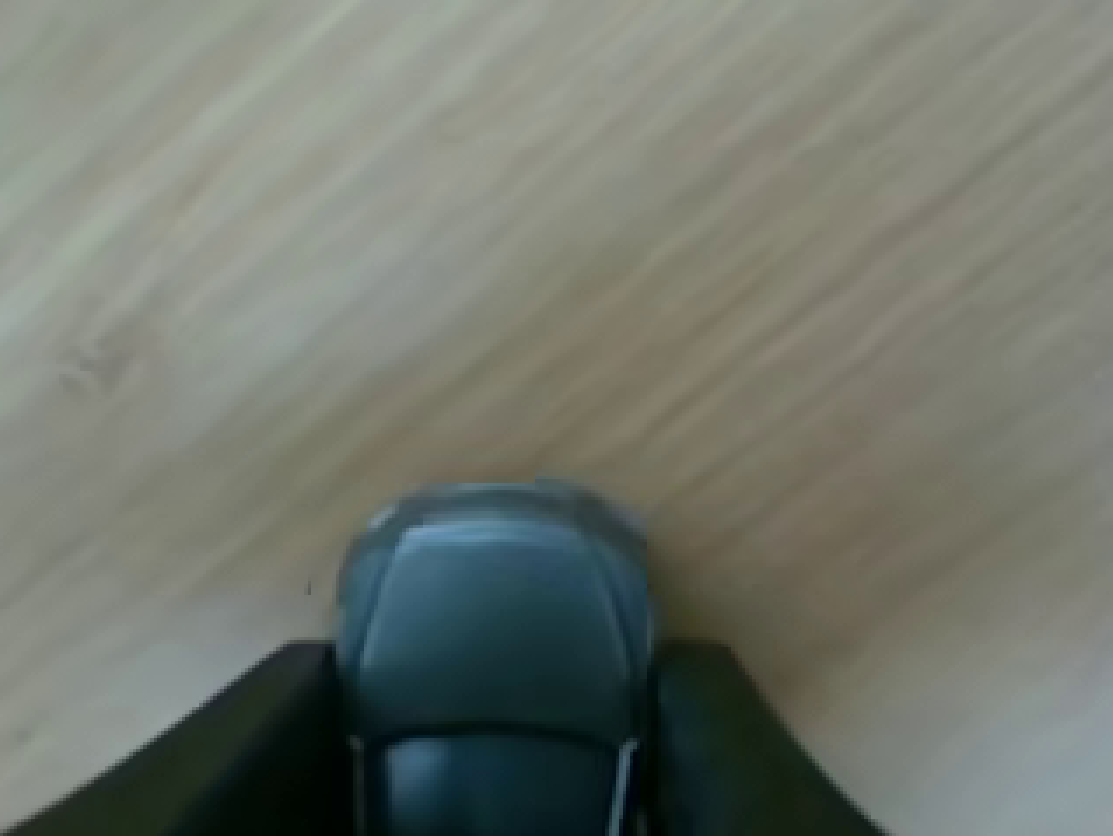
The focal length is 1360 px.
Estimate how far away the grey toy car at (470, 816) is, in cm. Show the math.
Actual span: about 2.2 cm
Endpoints: (358, 816), (638, 816)
Span in the image = 638 - 358 = 280 px
Depth = focal length * actual span / span in the image = 1360 * 2.2 / 280 = 10.7 cm
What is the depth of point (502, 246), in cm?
12.0
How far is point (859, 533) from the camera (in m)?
0.122
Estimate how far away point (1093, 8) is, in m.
0.116
